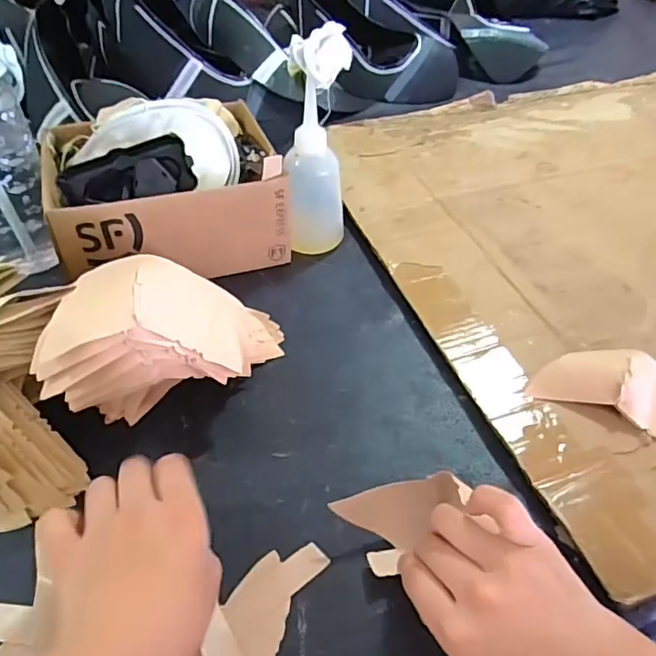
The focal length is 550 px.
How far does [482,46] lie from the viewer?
2.847 feet

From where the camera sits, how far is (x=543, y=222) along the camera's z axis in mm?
590

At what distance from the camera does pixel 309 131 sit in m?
0.500

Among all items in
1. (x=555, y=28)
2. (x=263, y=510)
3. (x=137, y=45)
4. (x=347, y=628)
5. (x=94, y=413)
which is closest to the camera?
(x=347, y=628)

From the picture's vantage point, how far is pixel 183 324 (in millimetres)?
365

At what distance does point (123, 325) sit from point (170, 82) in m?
0.462

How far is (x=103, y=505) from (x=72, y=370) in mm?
93

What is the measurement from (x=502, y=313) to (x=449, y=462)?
0.509ft

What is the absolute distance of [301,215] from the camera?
1.746 ft

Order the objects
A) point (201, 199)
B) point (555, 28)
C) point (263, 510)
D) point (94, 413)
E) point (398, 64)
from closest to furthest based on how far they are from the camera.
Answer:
point (263, 510) → point (94, 413) → point (201, 199) → point (398, 64) → point (555, 28)

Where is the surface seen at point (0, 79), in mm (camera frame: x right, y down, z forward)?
(-265, -201, 444)

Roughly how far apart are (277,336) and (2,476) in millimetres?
227

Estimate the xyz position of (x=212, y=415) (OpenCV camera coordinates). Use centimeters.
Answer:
(-9.0, 6.9, 42.8)

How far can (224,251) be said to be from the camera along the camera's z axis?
1.685ft

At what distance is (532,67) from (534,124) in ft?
0.677

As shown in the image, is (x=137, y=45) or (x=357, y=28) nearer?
(x=137, y=45)

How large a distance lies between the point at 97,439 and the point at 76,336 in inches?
3.87

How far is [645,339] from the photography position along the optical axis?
466mm

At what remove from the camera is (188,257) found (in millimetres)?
503

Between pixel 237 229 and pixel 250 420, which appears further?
pixel 237 229

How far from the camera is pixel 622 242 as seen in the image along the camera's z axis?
0.572m

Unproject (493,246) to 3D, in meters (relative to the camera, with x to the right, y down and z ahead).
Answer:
(0.167, -0.082, 0.553)

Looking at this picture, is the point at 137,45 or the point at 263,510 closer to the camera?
the point at 263,510
